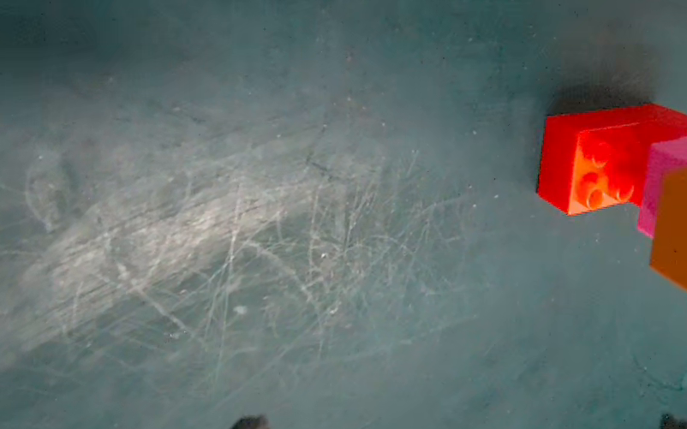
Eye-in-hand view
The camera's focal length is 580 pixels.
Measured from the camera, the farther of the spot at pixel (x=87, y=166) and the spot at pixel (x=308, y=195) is the spot at pixel (x=308, y=195).
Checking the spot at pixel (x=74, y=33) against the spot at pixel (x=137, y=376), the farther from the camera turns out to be the spot at pixel (x=137, y=376).
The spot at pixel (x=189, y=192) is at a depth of 172 millimeters.
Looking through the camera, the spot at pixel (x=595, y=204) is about 205 millimeters away.
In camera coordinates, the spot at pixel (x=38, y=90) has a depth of 149 millimeters.
